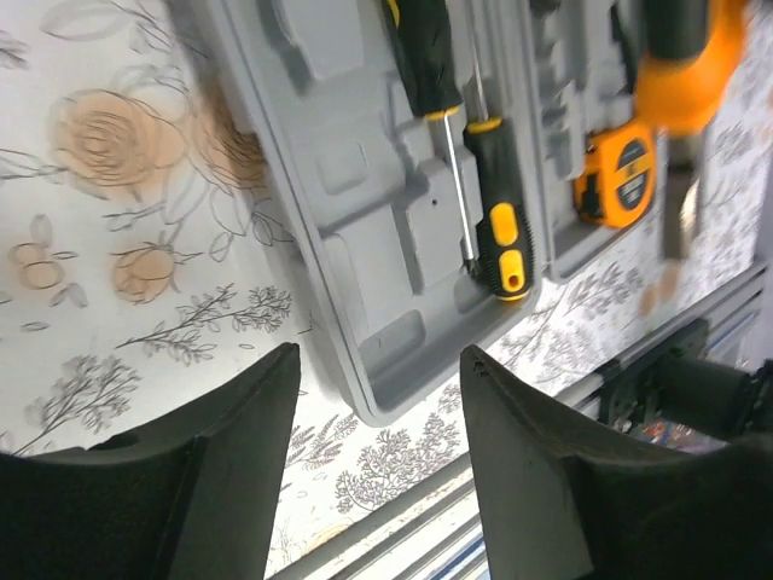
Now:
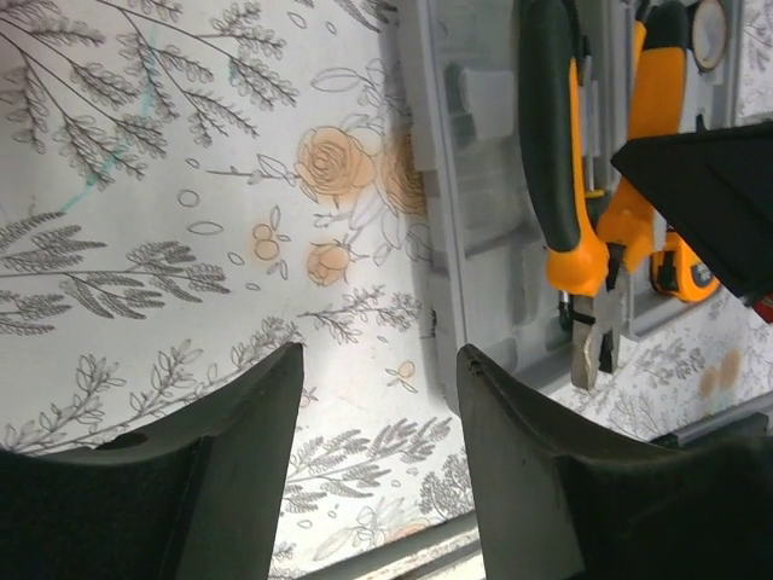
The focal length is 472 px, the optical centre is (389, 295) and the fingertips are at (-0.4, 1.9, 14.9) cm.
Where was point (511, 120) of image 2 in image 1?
[360, 46]
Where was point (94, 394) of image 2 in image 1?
out of view
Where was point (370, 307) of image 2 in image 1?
[220, 314]
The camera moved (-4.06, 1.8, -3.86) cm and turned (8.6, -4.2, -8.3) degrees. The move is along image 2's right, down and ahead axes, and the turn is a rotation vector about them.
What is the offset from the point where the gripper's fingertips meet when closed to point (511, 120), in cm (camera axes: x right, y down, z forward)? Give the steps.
Same point in image 1: (360, 46)
Lens distortion: small
Corrected for the turn = (360, 46) rotated by (-8.6, 4.2, 8.3) degrees = (424, 131)
Shift in x = 424 - 511 = -87 px
Pixels from centre = 424 - 389 = 35 px
Depth = (focal length * move right - pixels from centre * move ahead) / shift = (472 * (-4.06) - 35 * (-3.86)) / (-87) = (-1916.32 - (-135.1)) / (-87) = -1781.22 / (-87) = 20.5 cm
Right of the camera = (x - centre x) * depth / focal length = (511 - 389) * 20.5 / 472 = 5.3 cm
Down from the camera = (y - centre y) * depth / focal length = (120 - 295) * 20.5 / 472 = -7.6 cm
Offset = (right, down, depth) - fingertips = (5.3, -7.6, 20.5) - (-0.4, 1.9, 14.9) = (5.7, -9.5, 5.6) cm
Is that point where the fingertips would close? no
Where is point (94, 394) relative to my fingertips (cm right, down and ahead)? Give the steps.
Same point in image 1: out of view, so can't triangulate
Depth ~ 15.1 cm
Right of the camera ~ -9.6 cm
Down from the camera ~ 3.2 cm
Offset = (right, down, depth) - fingertips = (-9.6, 3.2, 15.1) - (-0.4, 1.9, 14.9) = (-9.2, 1.3, 0.2) cm
Is that point where the fingertips would close? no
